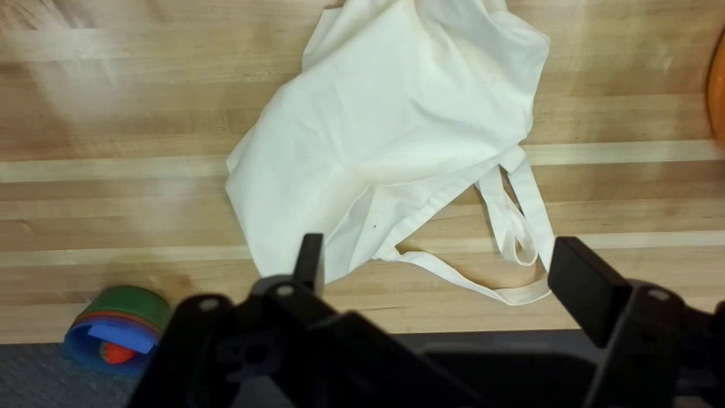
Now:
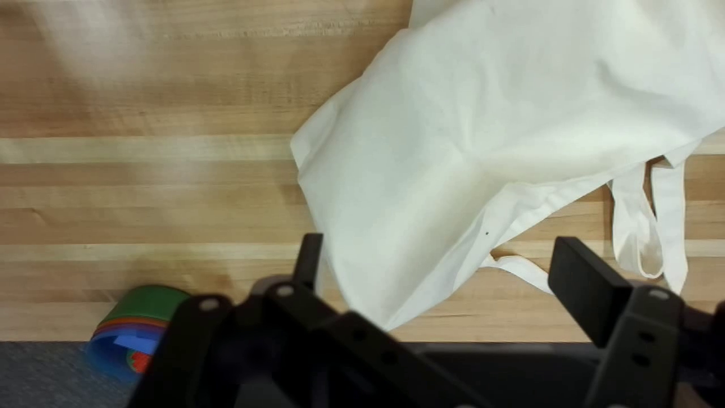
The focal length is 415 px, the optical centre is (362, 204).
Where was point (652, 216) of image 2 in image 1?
[521, 215]
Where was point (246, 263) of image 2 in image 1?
[201, 264]
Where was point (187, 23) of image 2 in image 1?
[144, 74]
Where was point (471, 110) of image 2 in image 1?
[338, 133]
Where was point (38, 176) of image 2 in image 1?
[28, 192]
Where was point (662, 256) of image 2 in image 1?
[534, 249]
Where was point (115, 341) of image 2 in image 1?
[89, 331]
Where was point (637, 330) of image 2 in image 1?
on the gripper
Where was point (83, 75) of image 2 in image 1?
[66, 112]
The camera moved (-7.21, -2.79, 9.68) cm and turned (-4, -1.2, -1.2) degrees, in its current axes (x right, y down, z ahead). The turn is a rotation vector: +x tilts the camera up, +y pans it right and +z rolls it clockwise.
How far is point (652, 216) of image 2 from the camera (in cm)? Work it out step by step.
Match in image 1: (521, 215)
Lens distortion: small
With the camera's turn undone = (521, 215) rotated by (4, 1.2, 1.2) degrees = (531, 189)
Parallax in x = 531 - 652 = -121 px
Pixels from centre = 531 - 362 = 169 px
Depth = (focal length * move right - pixels from centre * move ahead) / parallax = (415 * (-7.21) - 169 * 9.68) / (-121) = (-2992.15 - 1635.92) / (-121) = -4628.07 / (-121) = 38.2 cm
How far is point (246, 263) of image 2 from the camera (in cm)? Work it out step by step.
Match in image 1: (201, 264)
Lens distortion: small
With the camera's turn undone = (201, 264) rotated by (4, 1.2, 1.2) degrees = (211, 231)
Parallax in x = 211 - 246 = -35 px
Pixels from centre = 211 - 362 = -151 px
Depth = (focal length * move right - pixels from centre * move ahead) / parallax = (415 * (-7.21) - (-151) * 9.68) / (-35) = (-2992.15 - (-1461.68)) / (-35) = -1530.47 / (-35) = 43.7 cm
